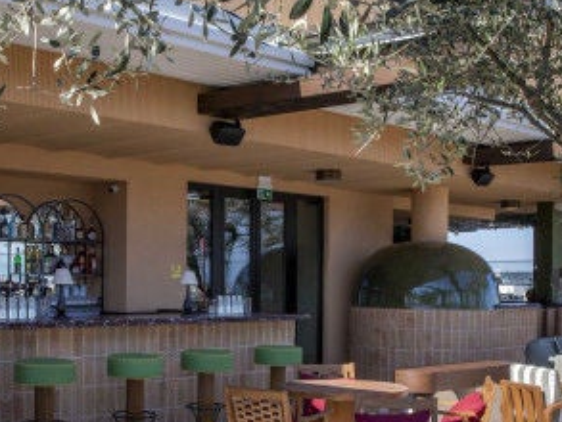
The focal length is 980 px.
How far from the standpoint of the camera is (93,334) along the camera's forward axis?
9.27 meters

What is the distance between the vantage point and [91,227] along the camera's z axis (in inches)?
472

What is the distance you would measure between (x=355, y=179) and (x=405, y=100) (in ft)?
25.8

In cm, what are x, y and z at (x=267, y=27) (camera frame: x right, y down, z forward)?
(-5, -66, 361)

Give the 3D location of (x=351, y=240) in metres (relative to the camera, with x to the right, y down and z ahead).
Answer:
(1.07, 0.46, 14.85)

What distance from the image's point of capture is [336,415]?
7.78m

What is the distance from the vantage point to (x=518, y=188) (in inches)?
577

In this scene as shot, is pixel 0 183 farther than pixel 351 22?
Yes

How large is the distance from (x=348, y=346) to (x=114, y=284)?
13.8 feet

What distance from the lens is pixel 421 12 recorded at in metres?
4.36

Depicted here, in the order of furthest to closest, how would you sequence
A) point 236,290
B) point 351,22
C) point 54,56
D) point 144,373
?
point 236,290, point 144,373, point 54,56, point 351,22

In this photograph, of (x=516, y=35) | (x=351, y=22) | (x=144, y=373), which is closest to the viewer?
(x=351, y=22)

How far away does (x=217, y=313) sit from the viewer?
35.3ft

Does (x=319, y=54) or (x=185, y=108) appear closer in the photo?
(x=319, y=54)

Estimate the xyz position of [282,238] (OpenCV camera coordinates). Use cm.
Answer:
(3, 41, 1413)

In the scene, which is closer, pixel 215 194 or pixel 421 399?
pixel 421 399

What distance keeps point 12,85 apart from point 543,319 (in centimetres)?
1053

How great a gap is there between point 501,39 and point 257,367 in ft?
22.5

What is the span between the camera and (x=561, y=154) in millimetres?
6718

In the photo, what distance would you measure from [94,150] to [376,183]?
15.0 ft

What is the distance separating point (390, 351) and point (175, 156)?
4524 mm

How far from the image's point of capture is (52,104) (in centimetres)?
800

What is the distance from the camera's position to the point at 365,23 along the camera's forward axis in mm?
4001
